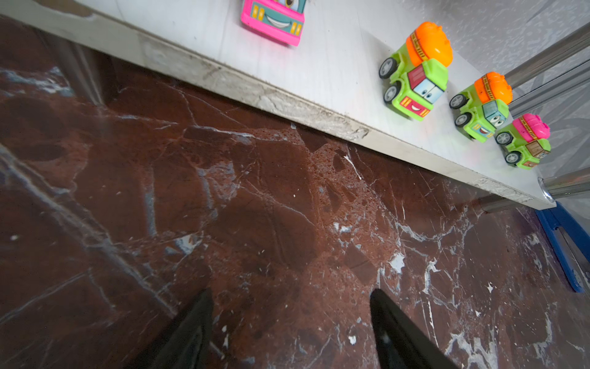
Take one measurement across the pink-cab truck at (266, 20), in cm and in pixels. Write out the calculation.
Actual span: about 2.9 cm
Opposite edges: (241, 19), (303, 23)
Apparent span = sqrt((303 - 241)^2 + (23 - 19)^2) = 62 px
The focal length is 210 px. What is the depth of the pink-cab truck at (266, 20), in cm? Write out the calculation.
Depth = focal length * actual span / apparent span = 210 * 2.9 / 62 = 9.8 cm
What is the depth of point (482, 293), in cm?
23.4
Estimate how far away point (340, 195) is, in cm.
18.3
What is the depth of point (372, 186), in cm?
20.7
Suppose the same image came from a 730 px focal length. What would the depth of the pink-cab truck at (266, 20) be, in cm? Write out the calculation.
Depth = focal length * actual span / apparent span = 730 * 2.9 / 62 = 34.1 cm
